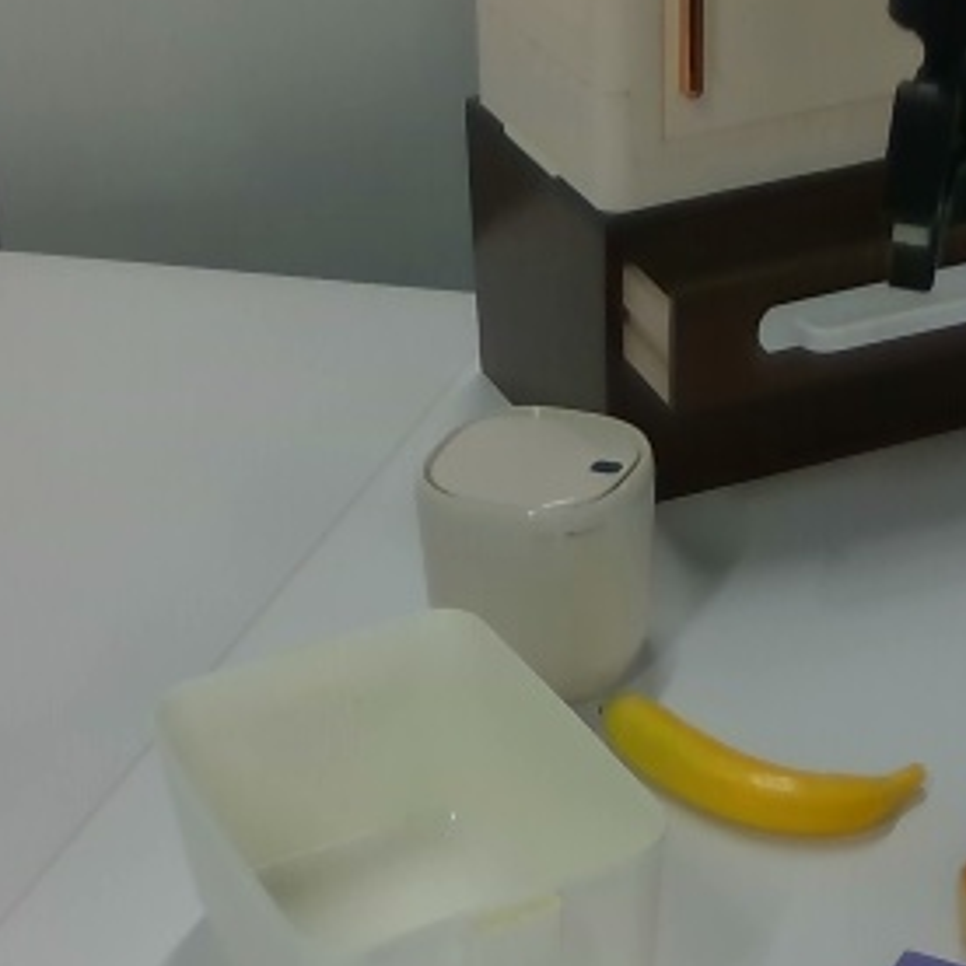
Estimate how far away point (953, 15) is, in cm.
95.8
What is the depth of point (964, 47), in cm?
96.4
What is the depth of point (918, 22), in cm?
97.0
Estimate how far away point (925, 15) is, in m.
0.965
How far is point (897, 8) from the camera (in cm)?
98.0
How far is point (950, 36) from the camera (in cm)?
96.4
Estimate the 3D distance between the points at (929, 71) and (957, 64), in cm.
1.3
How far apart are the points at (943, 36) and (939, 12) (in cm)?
1.1
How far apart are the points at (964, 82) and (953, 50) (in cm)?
1.5
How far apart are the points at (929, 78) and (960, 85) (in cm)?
1.5
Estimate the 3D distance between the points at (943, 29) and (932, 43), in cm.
0.8
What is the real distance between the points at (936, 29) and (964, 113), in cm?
4.2
